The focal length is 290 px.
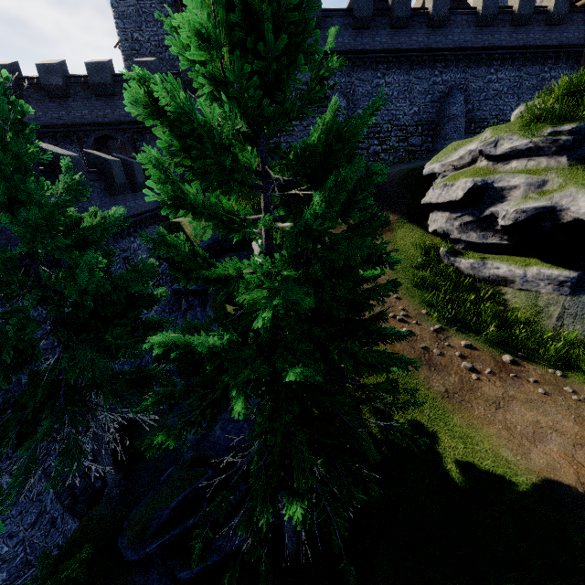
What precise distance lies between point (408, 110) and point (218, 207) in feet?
92.9

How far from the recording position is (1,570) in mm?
8641

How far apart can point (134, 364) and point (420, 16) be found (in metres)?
32.5

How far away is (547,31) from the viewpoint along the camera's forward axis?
944 inches

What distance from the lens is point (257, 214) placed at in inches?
646

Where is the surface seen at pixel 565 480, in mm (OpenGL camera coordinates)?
(5943, -4091, -6371)

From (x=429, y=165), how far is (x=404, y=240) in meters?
3.79

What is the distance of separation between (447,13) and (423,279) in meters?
23.4

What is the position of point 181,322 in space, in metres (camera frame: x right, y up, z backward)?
(-6.80, -1.82, -17.91)

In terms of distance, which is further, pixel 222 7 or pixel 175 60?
pixel 175 60

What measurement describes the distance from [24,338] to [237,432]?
6.89 meters

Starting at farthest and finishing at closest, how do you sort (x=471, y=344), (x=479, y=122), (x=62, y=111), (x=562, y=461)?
1. (x=479, y=122)
2. (x=62, y=111)
3. (x=471, y=344)
4. (x=562, y=461)

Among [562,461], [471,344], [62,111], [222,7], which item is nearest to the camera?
[222,7]

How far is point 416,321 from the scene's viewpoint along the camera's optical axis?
11055 mm

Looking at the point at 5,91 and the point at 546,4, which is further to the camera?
the point at 546,4

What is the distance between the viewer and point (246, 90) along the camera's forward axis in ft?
12.1

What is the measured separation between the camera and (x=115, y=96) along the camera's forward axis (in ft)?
66.3

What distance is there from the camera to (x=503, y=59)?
2470cm

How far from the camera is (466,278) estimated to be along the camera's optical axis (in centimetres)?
1307

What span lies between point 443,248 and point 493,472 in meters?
9.65

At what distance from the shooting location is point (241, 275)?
531cm

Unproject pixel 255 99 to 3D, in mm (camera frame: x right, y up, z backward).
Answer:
(-482, 2516, -3807)

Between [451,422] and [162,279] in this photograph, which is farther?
[162,279]
